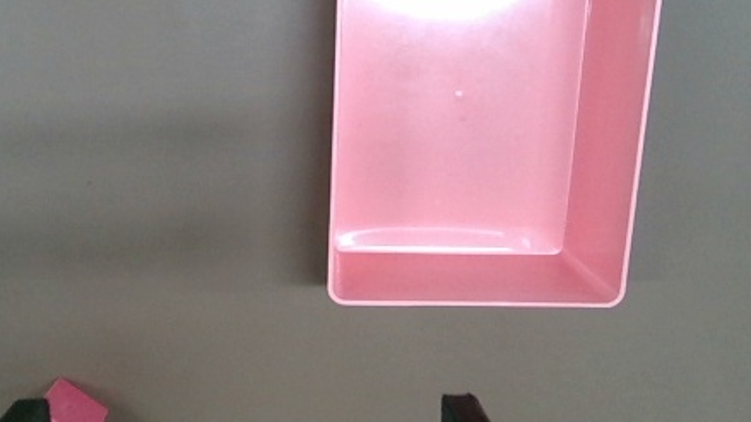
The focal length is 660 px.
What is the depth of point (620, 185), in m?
0.538
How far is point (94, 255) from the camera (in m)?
0.629
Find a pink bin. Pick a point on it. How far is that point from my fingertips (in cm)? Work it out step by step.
Where the fingertips would meet: pixel (248, 405), depth ~ 16.4 cm
Pink bin: pixel (498, 9), depth ~ 58.4 cm
Ahead = object depth - fingertip depth = 58.4 - 16.4 = 42.0 cm
Right of the fingertips ~ 19.4 cm
Down from the fingertips ~ -19.8 cm
Distance = sqrt(ahead**2 + right**2 + down**2) = sqrt(42.0**2 + 19.4**2 + (-19.8)**2) = 50.3 cm
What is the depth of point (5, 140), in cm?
60.5
